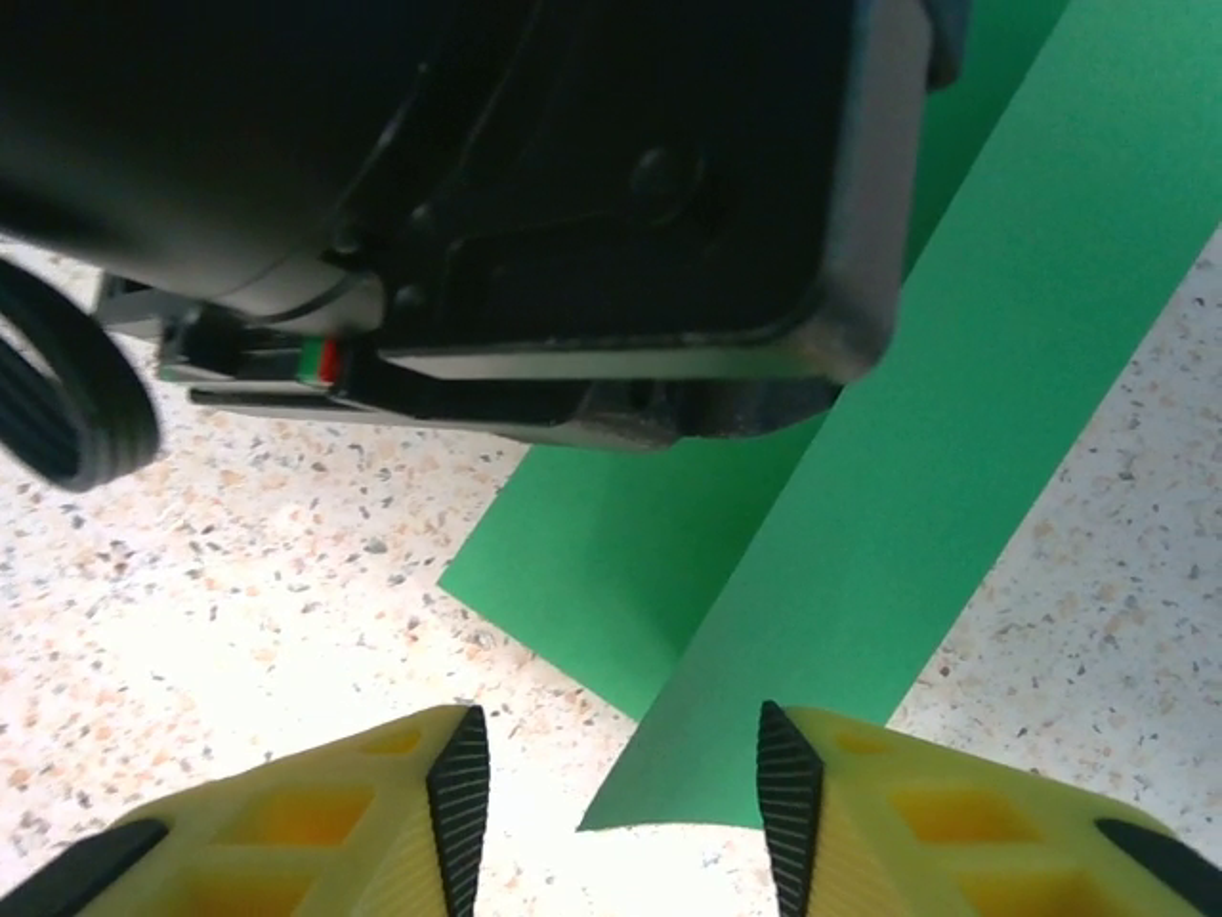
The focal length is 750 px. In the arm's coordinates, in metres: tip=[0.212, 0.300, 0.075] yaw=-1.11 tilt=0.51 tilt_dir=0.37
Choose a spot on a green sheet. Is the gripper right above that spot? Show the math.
Green sheet: at (600, 558)
Where the gripper would land: (608, 646)
Gap right in the picture: about -0.001 m
Gap up in the picture: about 0.018 m
Picture right, in the arm's axes = (cos(yaw), sin(yaw)) = (cos(-1.11), sin(-1.11)) = (0.445, -0.896)
Picture up, in the arm's axes = (-sin(yaw), cos(yaw)) = (0.896, 0.445)
Move = gap right * picture right + gap up * picture up = -0.001 * (0.445, -0.896) + 0.018 * (0.896, 0.445) = (0.016, 0.009) m
New position = tip + move = (0.212, 0.300) + (0.016, 0.009) = (0.228, 0.309) m
Length of the move = sqrt(0.016^2 + 0.009^2) = 0.018 m
Lined up (within 0.02 m)? 0.018 < 0.02, so yes
